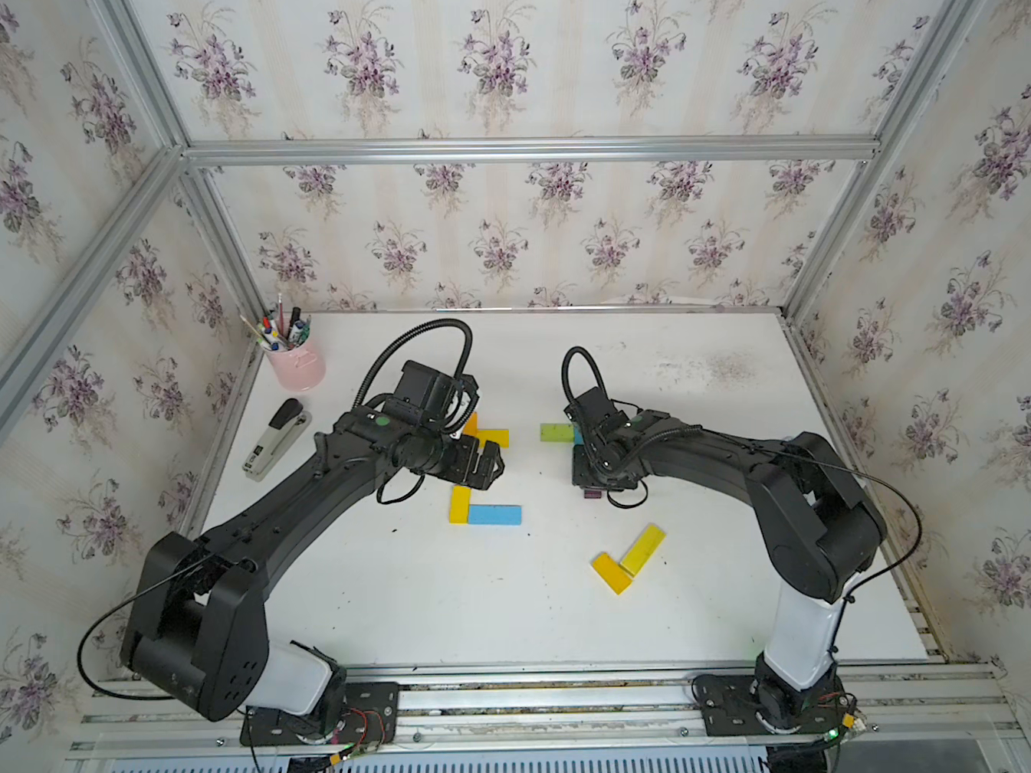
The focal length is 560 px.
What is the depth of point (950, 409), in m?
0.866
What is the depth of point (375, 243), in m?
1.151
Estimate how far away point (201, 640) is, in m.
0.416
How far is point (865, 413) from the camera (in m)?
1.056
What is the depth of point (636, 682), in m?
0.788
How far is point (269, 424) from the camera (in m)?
0.993
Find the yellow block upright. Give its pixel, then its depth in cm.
(502, 437), 103.9 cm
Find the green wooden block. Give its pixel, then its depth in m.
(549, 432), 1.022 m
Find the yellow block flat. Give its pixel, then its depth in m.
(459, 496), 0.958 m
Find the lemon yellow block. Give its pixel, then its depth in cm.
(641, 555), 88.3 cm
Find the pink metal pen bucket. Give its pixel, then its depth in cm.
(303, 368), 104.8 cm
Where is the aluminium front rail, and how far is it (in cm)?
(922, 711), 75.8 cm
